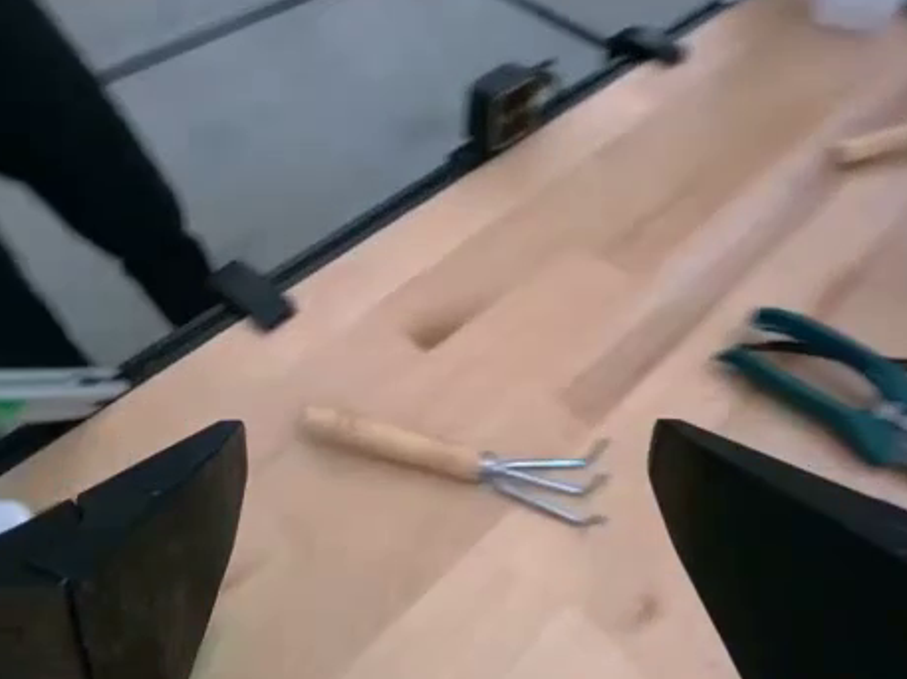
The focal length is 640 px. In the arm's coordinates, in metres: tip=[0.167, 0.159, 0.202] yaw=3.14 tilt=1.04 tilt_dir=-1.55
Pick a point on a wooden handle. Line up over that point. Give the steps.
Wooden handle: pixel (386, 441)
Where the gripper would land: below the picture
Offset right in the picture ≈ -0.014 m
Offset up in the picture ≈ 0.108 m
Picture right, in the arm's axes = (cos(yaw), sin(yaw)) = (cos(3.14), sin(3.14)) = (-1.000, 0.002)
Picture up, in the arm's axes = (-sin(yaw), cos(yaw)) = (-0.002, -1.000)
Move = offset right × picture right + offset up × picture up = -0.014 × (-1.000, 0.002) + 0.108 × (-0.002, -1.000) = (0.014, -0.108) m
Goal = tip + move = (0.167, 0.159) + (0.014, -0.108) = (0.181, 0.051) m
Distance to move = √(0.014² + (-0.108)²) = 0.109 m
Lined up before the move (within 0.02 m)? 0.109 ≥ 0.02, so no
